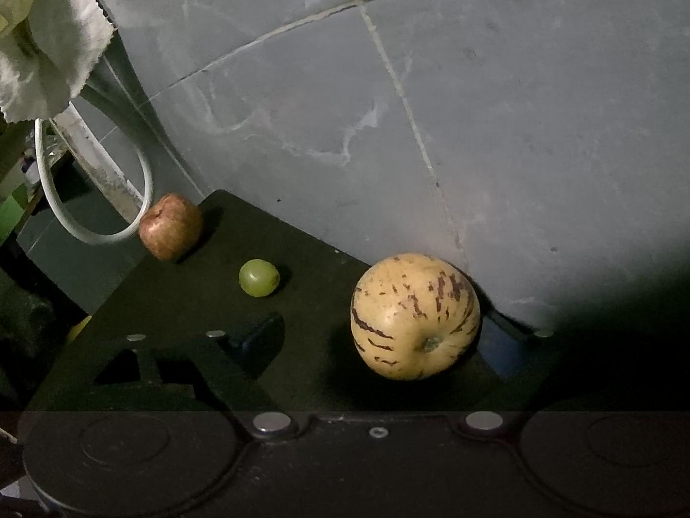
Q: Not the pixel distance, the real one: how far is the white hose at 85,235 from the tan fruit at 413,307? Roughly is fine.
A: about 53 centimeters
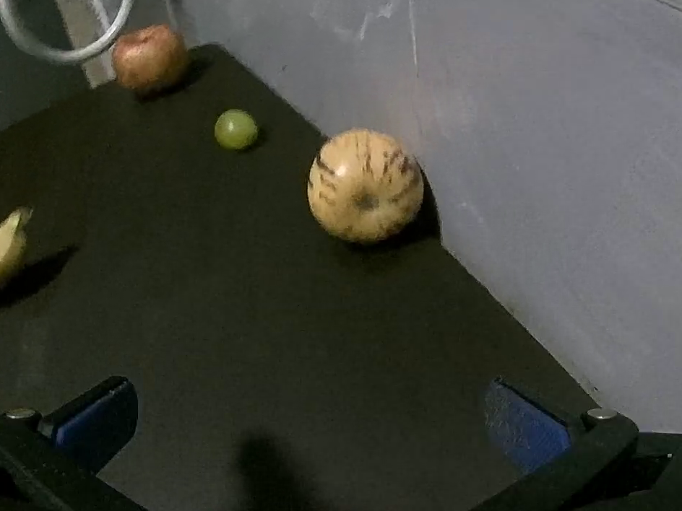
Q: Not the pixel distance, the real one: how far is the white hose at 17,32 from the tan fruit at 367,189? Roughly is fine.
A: about 54 centimeters
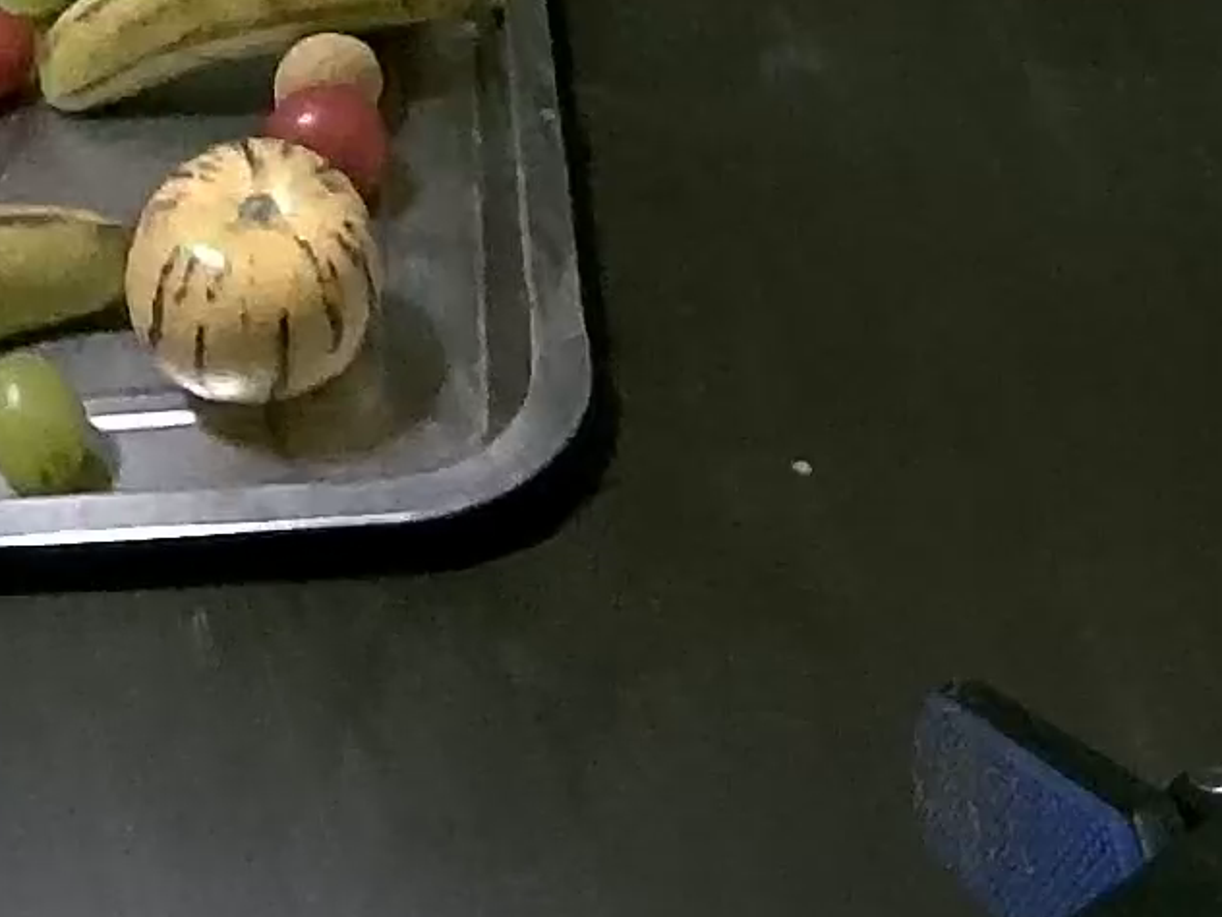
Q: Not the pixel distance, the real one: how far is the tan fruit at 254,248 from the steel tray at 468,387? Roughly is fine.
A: about 6 centimeters
